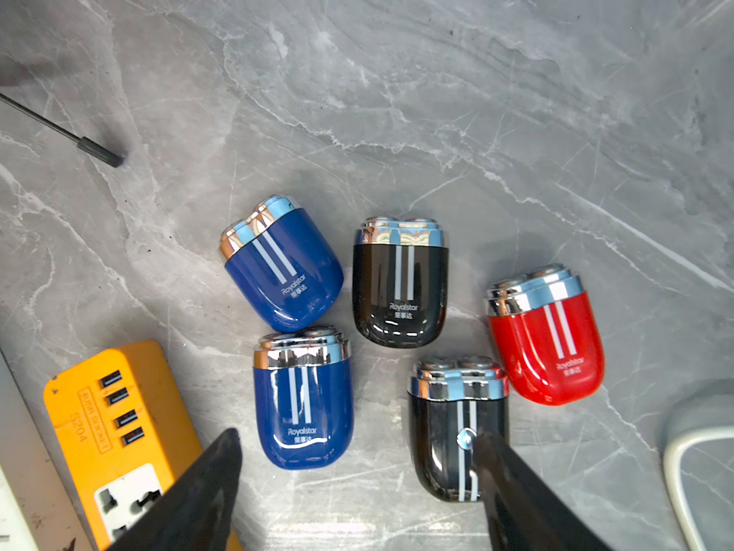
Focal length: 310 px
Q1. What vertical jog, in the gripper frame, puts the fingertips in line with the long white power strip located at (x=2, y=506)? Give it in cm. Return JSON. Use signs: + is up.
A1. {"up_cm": -9.7}

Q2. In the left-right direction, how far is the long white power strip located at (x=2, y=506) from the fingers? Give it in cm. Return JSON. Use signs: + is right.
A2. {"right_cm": -19.6}

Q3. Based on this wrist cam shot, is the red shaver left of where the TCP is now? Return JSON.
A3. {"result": false}

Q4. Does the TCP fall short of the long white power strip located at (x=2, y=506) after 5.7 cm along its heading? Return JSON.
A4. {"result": false}

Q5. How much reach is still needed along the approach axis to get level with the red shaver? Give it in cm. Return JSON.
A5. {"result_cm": 7.6}

